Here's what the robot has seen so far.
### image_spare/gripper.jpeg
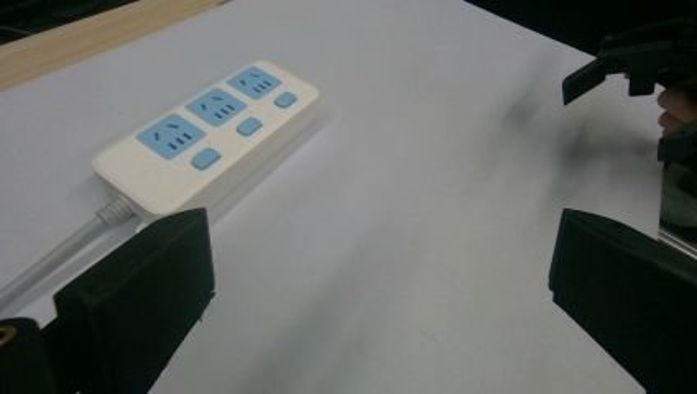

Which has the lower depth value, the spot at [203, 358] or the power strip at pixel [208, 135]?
The spot at [203, 358] sits closer.
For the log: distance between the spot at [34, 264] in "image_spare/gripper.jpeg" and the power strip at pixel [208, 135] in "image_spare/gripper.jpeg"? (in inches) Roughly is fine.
Approximately 5 inches.
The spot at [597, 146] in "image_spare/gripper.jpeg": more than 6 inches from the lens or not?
Yes
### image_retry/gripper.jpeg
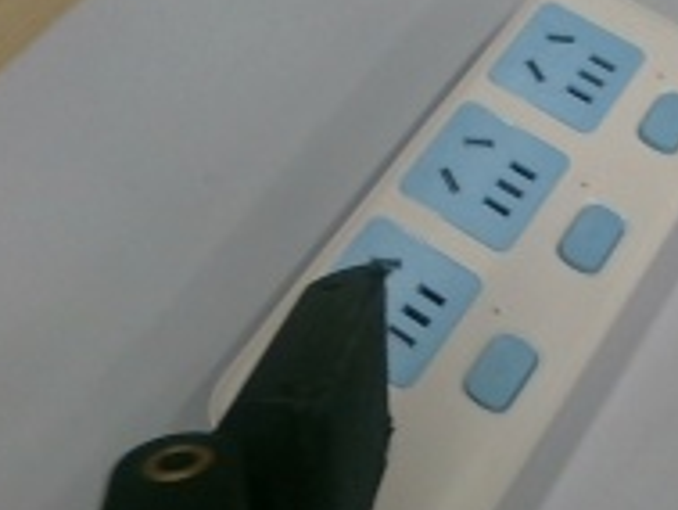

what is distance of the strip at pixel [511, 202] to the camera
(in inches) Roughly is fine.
The depth is 8 inches.
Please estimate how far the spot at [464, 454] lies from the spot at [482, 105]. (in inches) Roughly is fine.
They're about 4 inches apart.
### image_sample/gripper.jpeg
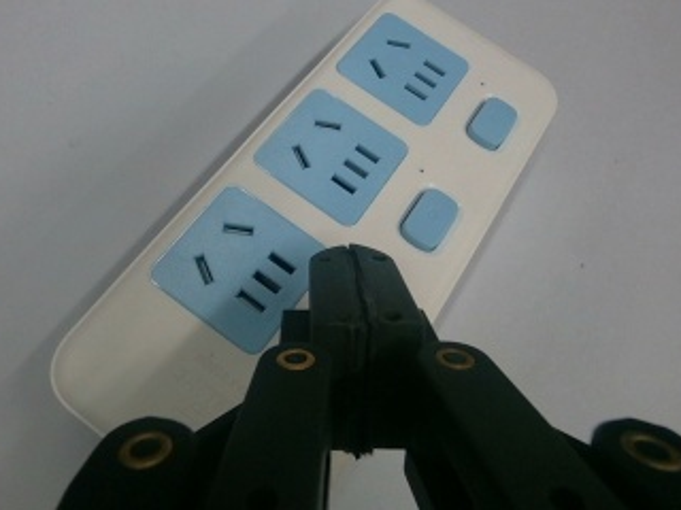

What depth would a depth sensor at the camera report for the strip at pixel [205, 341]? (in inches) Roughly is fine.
4 inches or so.
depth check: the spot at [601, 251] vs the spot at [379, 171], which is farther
The spot at [601, 251].
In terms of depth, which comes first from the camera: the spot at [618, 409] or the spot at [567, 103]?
The spot at [618, 409] sits closer.
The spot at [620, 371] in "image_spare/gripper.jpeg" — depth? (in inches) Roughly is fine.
About 9 inches.
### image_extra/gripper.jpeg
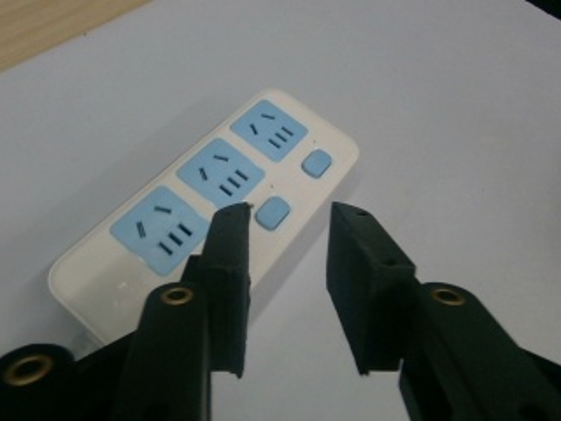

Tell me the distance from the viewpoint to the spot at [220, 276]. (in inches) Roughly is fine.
It's 3 inches away.
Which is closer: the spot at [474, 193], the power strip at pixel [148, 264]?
The power strip at pixel [148, 264] is in front.
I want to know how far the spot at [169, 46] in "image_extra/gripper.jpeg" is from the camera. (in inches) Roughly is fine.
I'd say 10 inches.
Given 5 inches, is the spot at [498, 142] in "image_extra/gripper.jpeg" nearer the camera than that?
No
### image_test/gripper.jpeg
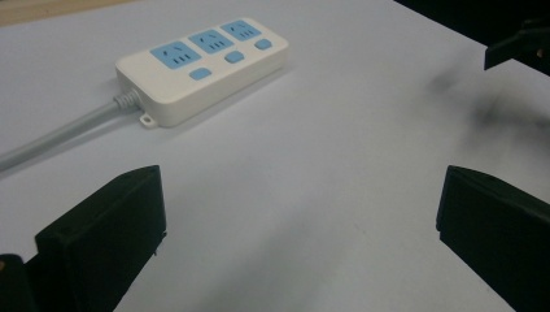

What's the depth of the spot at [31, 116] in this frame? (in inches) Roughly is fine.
It's 9 inches away.
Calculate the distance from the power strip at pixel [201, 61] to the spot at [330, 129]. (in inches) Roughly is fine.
Roughly 5 inches in a straight line.
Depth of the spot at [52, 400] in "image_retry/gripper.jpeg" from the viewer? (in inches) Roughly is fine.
The spot at [52, 400] in "image_retry/gripper.jpeg" sits about 9 inches away.
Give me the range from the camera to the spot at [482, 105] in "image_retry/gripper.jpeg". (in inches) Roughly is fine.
It's 8 inches away.
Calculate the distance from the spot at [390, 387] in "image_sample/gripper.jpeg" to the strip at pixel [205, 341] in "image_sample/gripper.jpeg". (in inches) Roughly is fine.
Somewhere around 2 inches.
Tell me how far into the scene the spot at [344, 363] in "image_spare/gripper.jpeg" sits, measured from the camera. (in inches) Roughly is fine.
Roughly 8 inches from the viewpoint.
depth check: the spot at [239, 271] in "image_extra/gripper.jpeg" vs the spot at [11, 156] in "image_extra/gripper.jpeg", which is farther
the spot at [11, 156] in "image_extra/gripper.jpeg"
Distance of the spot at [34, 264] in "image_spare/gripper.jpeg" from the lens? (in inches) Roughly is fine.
Maybe 8 inches.
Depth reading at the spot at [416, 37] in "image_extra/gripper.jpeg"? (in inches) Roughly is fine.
It's roughly 13 inches from the lens.
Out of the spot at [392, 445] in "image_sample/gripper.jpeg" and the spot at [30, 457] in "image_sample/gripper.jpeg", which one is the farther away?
The spot at [30, 457] in "image_sample/gripper.jpeg", by depth.
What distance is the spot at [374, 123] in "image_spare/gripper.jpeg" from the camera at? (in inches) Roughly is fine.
Maybe 13 inches.
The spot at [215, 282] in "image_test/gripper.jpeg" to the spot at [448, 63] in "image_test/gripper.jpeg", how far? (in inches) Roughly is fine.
Roughly 17 inches in a straight line.
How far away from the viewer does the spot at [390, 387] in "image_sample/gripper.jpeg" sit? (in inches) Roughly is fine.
3 inches.
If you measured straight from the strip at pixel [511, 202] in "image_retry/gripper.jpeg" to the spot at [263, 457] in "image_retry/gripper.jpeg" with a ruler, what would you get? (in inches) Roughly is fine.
approx 5 inches
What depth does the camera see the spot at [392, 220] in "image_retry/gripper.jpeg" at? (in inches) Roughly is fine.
About 8 inches.
